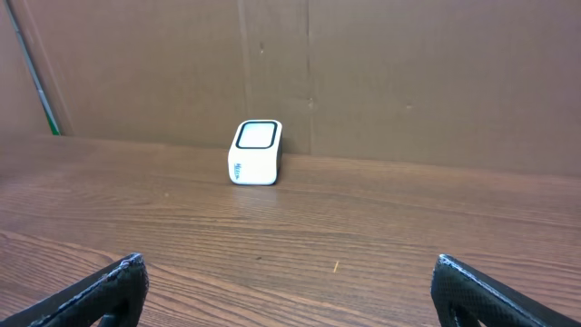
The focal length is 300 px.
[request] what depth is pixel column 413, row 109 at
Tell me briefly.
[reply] 56.2 centimeters from the camera.
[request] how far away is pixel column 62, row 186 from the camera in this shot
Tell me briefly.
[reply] About 57.9 centimeters.
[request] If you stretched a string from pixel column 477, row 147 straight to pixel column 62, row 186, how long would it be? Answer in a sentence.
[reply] I get 81.1 centimeters.
